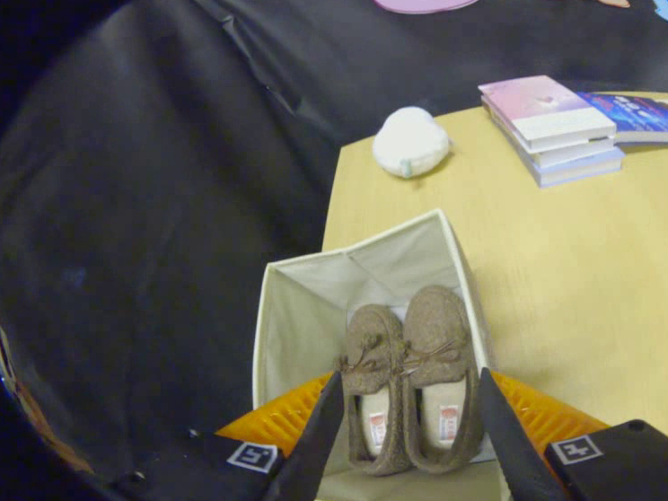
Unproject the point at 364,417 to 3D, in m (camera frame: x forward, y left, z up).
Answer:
(0.281, -0.023, -0.212)

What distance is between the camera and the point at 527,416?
0.07 meters

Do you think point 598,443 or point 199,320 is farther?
point 199,320

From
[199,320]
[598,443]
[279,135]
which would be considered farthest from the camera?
[279,135]

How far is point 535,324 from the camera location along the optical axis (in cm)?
27.1

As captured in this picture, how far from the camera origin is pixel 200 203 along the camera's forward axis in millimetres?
492

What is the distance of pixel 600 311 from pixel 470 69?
2.321ft

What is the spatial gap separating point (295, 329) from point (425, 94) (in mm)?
721

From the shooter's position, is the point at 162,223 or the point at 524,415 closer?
the point at 524,415

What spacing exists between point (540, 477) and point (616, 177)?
0.51m

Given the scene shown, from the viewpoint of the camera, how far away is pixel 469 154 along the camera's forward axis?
488 mm

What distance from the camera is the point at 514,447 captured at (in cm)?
6.4

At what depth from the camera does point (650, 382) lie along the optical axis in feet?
0.47

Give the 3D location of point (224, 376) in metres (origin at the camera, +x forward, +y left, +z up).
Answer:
(0.451, 0.208, -0.241)

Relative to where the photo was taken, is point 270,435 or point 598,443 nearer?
point 598,443

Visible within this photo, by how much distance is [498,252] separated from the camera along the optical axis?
0.35 m

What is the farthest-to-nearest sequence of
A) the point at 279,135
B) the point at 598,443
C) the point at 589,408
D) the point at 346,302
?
the point at 279,135 > the point at 346,302 > the point at 589,408 > the point at 598,443

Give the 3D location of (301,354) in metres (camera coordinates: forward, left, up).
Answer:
(0.298, 0.040, -0.125)

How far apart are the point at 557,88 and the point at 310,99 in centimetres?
59.7

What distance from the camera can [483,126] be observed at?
517mm

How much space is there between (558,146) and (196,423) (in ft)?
2.44

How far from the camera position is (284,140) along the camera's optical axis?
70.5 cm

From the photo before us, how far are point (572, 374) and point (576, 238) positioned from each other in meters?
0.21
